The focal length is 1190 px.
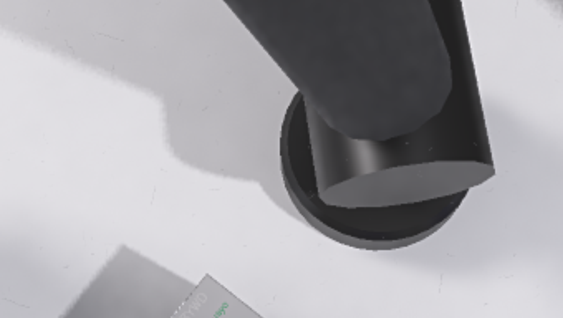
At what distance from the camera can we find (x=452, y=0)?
539 millimetres

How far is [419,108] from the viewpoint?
19.23 inches

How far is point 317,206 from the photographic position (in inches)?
24.39

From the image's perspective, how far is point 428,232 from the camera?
24.80 inches

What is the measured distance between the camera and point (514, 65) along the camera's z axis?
2.214ft

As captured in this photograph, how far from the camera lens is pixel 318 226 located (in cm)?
63.6

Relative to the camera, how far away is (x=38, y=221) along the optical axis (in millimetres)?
654
